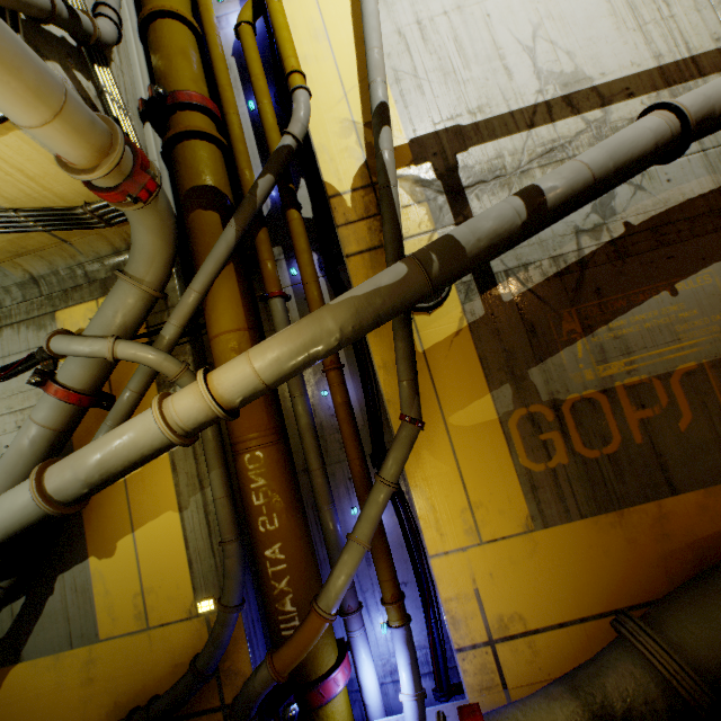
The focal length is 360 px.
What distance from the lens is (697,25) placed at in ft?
16.7

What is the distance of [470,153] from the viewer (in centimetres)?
510

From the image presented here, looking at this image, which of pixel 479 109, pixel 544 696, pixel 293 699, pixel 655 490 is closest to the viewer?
pixel 544 696

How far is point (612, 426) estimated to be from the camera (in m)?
4.43

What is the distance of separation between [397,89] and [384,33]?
3.29 feet

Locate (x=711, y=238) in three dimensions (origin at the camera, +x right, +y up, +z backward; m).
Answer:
(4.53, 1.58, -4.66)

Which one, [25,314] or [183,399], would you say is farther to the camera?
[25,314]

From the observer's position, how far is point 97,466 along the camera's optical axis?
12.0ft

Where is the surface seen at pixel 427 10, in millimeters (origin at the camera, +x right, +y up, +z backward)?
(1020, 5325, -5488)

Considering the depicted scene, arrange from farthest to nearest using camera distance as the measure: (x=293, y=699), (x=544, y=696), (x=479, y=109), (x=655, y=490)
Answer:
(x=479, y=109) → (x=655, y=490) → (x=293, y=699) → (x=544, y=696)

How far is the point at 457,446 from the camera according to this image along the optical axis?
4551 mm

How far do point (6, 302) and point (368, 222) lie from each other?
550cm

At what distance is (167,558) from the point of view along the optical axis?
4.65 m

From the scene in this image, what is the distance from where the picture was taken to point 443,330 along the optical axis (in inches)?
188

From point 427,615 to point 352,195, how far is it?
18.9 feet

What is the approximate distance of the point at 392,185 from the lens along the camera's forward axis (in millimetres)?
4613

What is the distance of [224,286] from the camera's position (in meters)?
4.85

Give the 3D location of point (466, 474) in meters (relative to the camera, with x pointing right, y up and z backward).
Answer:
(1.33, -1.42, -4.49)

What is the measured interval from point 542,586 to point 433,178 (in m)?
5.42

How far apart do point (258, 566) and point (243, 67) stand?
7.74 meters

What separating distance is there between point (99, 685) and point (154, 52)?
884 cm

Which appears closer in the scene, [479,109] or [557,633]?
[557,633]

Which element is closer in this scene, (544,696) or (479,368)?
(544,696)
